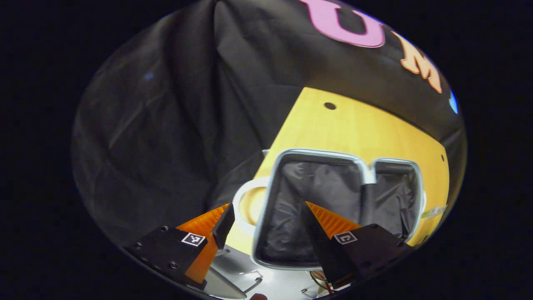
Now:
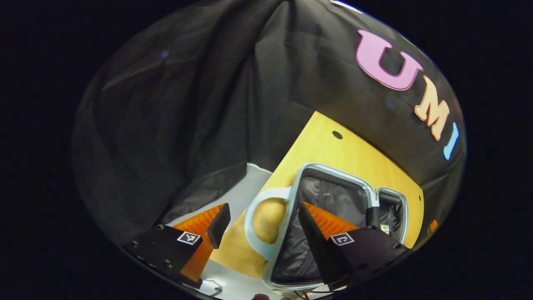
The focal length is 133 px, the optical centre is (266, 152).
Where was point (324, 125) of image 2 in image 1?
[315, 99]
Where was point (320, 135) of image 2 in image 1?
[310, 111]
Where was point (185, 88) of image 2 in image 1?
[175, 114]
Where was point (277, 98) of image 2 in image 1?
[263, 87]
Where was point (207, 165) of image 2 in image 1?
[226, 163]
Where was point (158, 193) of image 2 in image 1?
[192, 199]
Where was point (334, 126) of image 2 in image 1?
[326, 97]
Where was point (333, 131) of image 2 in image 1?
[325, 103]
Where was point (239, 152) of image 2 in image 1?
[252, 143]
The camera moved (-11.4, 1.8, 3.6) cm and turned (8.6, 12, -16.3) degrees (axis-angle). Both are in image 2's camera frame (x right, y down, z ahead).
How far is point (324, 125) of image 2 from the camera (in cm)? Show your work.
Match in image 1: (315, 99)
Lens distortion: too large to triangulate
Depth by eye ≈ 56.7 cm
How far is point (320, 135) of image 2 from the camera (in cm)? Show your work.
Match in image 1: (310, 111)
Lens distortion: too large to triangulate
Depth by eye ≈ 49.7 cm
